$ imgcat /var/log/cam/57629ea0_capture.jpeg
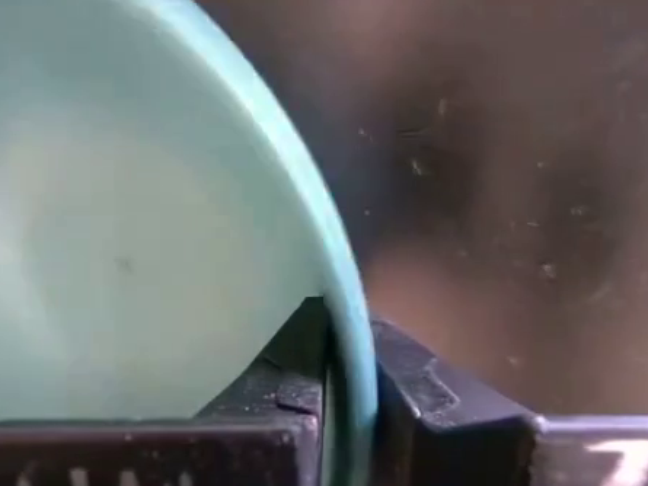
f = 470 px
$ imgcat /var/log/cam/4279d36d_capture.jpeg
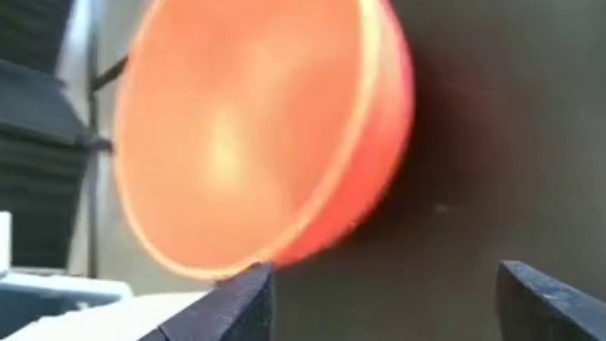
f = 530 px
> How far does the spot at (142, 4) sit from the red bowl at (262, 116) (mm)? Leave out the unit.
1959
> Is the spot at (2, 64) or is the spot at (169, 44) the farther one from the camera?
spot at (2, 64)
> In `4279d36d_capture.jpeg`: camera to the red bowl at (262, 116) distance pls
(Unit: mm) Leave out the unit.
283
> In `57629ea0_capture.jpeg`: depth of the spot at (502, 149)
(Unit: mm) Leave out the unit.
122
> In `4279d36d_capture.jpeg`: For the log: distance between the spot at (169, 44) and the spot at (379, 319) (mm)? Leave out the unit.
166
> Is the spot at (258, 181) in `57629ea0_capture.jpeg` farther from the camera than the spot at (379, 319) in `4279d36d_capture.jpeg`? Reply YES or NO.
NO.
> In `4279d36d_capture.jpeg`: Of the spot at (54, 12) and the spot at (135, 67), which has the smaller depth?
spot at (135, 67)
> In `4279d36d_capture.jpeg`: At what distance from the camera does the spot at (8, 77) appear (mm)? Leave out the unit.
2041
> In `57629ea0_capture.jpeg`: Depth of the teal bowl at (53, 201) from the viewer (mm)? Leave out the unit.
123
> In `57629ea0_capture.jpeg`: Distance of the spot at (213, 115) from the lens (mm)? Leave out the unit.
104
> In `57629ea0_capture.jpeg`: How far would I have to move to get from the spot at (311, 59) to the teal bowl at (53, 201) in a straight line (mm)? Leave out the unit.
79
